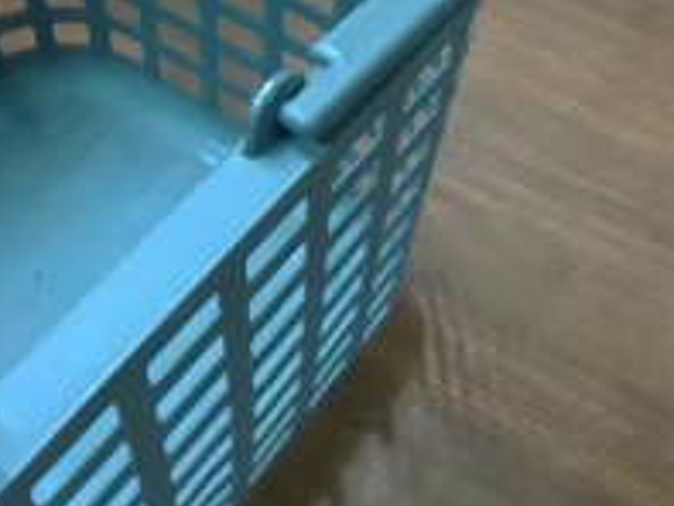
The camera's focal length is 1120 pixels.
How distant is the point at (412, 275) from the point at (381, 210) in millimetres? Answer: 183 millimetres
How far from the point at (648, 381) is the point at (333, 63) in millimetres? Answer: Best guess: 327 millimetres.
Looking at this photo, what's the depth of the point at (333, 63) in millimetres? Answer: I'd say 245 millimetres.
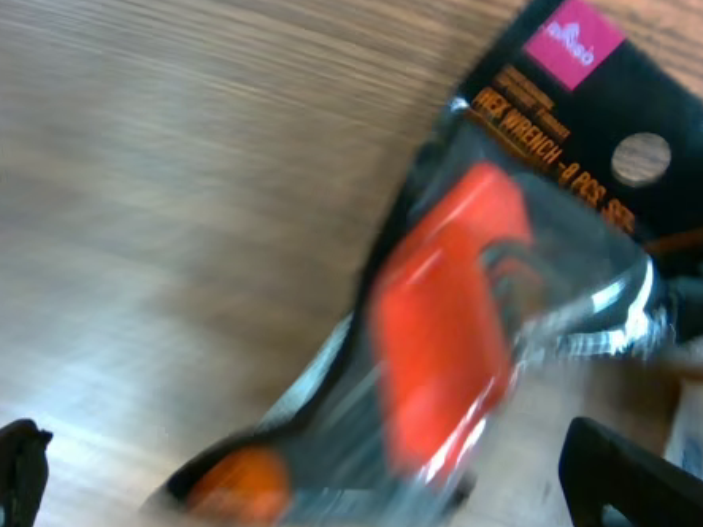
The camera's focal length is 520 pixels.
How distant is the point at (429, 494) from the point at (173, 267) in millimetres? Answer: 79 millimetres
How far from the point at (192, 16) is the point at (40, 27) in millimetres? Answer: Best guess: 37 millimetres.
Looking at this photo, what's the depth of the point at (673, 251) in millimetres? Answer: I'd say 111 millimetres.
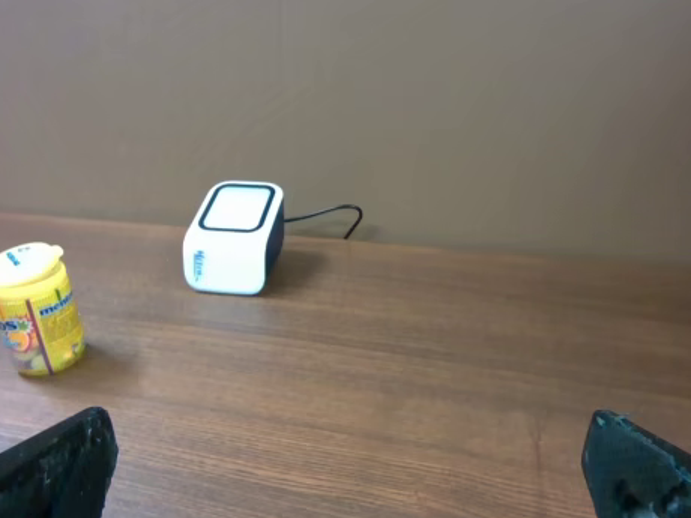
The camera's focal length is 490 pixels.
How distant is the point at (666, 17) from the point at (448, 81) in millimetres? Answer: 225 millimetres
How far from the point at (320, 134) is the point at (523, 38) in millimetres? Answer: Best guess: 257 millimetres.
Looking at this photo, what's the depth of the point at (320, 134) in millimetres? Answer: I'd say 615 millimetres.
